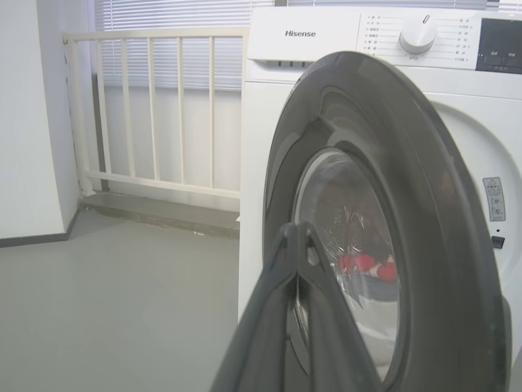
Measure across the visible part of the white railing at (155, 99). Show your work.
Physical size ≈ 93.0 cm
Opposite edges: (155, 29), (155, 187)
Apparent size = 187 - 29 = 158 px
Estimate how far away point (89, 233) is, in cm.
153.6
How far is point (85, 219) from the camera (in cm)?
173.4
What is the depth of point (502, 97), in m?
0.419
